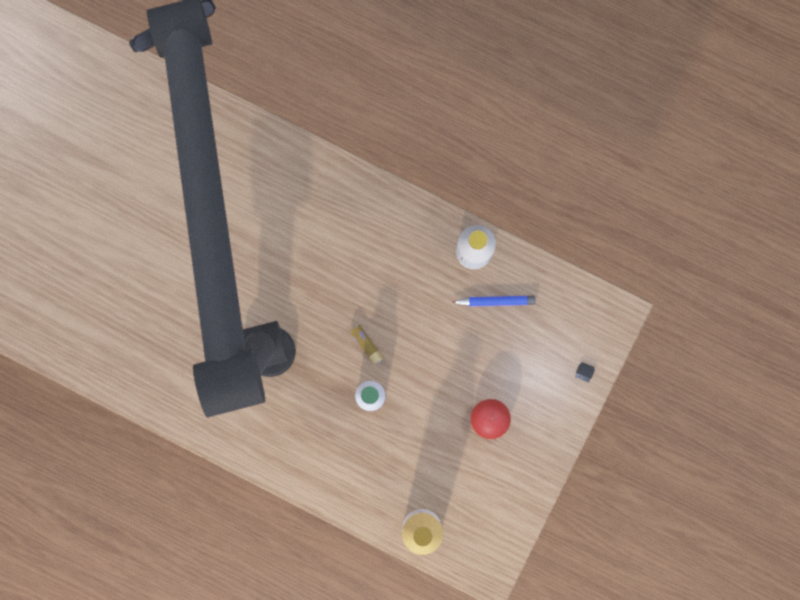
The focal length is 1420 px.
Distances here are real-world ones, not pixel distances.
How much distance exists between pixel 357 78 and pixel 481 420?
123.2 cm

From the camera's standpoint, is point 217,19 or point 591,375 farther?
point 217,19

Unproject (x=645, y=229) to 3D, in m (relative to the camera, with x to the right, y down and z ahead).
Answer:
(0.568, -0.163, 3.282)

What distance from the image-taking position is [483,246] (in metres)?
2.273

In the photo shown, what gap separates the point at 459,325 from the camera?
2415 millimetres

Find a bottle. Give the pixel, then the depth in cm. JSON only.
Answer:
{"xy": [422, 531], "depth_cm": 219.7}

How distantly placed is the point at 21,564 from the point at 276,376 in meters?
1.144

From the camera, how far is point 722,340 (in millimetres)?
3258

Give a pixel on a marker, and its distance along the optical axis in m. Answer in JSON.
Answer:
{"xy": [497, 301], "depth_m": 2.402}

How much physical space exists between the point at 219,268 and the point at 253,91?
1640 millimetres

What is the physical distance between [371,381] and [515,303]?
28.2 cm

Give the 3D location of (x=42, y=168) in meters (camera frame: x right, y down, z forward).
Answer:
(-0.615, -0.226, 2.443)

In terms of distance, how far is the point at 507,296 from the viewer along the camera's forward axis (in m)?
2.407

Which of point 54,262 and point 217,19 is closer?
point 54,262

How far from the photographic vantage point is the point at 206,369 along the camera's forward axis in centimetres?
168.5

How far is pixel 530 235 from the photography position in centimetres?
328.2

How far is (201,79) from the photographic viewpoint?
185.7 centimetres

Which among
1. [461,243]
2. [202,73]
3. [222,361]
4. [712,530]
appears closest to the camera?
[222,361]

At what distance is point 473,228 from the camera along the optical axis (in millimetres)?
2311
